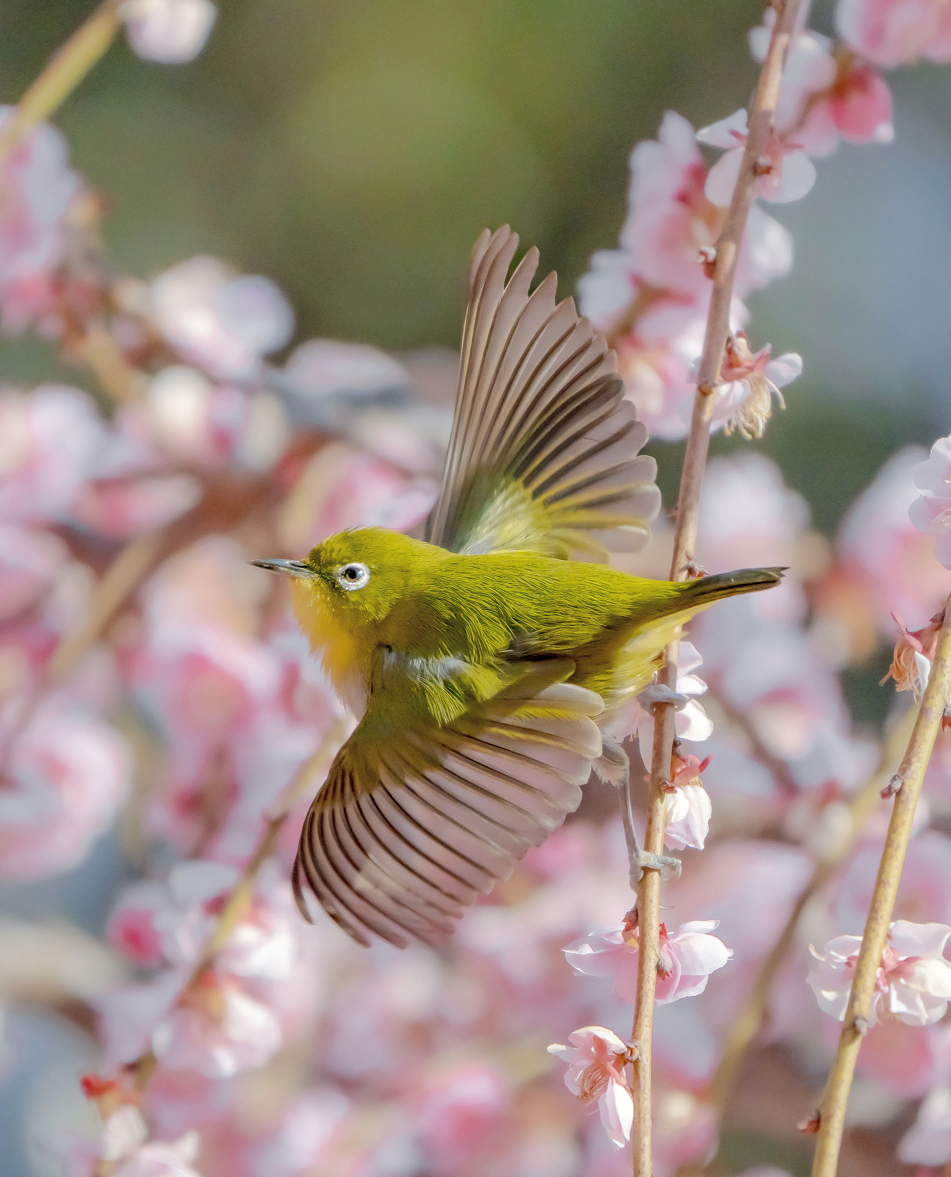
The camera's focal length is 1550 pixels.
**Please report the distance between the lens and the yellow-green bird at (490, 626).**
Around 29.2 centimeters

